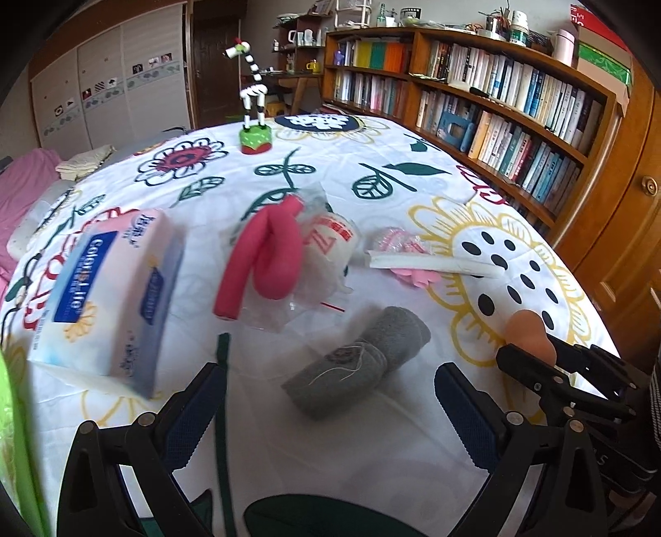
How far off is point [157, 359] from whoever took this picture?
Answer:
I'd say 12.8 cm.
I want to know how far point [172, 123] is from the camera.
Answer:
Around 224.6 cm.
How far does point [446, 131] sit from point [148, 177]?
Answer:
Approximately 107.0 cm.
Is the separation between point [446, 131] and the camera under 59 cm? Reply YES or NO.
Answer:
NO
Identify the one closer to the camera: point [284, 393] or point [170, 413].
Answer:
It looks like point [170, 413] is nearer.
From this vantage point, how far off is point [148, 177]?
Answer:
25.9 cm or so.
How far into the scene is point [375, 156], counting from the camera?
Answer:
The depth is 31.6 cm.
